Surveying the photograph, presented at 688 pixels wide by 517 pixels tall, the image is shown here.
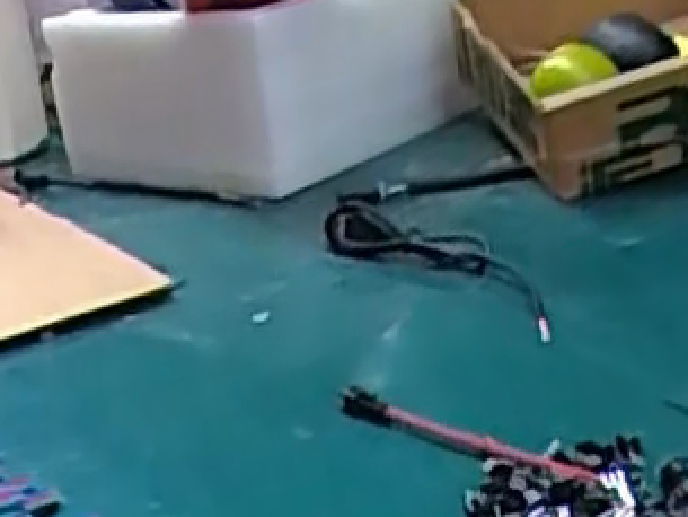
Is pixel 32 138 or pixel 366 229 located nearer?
pixel 366 229

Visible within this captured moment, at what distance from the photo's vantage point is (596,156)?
647mm

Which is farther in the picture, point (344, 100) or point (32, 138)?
point (32, 138)

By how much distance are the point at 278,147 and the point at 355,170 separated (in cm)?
5.8

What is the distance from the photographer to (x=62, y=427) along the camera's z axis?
46.9 centimetres

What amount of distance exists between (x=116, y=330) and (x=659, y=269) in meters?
0.23

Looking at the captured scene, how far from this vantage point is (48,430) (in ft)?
1.54

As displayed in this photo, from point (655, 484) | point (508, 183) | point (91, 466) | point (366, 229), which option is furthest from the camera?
point (508, 183)

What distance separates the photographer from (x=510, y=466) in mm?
424

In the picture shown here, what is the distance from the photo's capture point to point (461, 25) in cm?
71.0

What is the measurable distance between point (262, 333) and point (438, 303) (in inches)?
3.01

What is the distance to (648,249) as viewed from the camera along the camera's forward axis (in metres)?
0.60

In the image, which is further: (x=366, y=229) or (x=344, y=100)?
(x=344, y=100)

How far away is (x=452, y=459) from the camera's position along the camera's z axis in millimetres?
434

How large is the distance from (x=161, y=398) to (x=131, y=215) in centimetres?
23.5

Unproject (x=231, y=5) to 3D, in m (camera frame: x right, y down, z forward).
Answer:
(-0.057, -0.127, 0.688)

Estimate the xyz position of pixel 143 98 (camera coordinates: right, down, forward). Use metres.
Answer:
(-0.107, -0.085, 0.721)

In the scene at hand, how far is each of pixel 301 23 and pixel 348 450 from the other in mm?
299

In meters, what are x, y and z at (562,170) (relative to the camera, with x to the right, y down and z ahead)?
(0.102, -0.041, 0.650)

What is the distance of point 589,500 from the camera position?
0.40 meters

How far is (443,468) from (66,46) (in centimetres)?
42.6

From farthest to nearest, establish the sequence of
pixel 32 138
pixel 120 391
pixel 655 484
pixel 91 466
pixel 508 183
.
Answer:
pixel 32 138 > pixel 508 183 > pixel 120 391 > pixel 91 466 > pixel 655 484

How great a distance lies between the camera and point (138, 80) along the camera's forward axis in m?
0.72
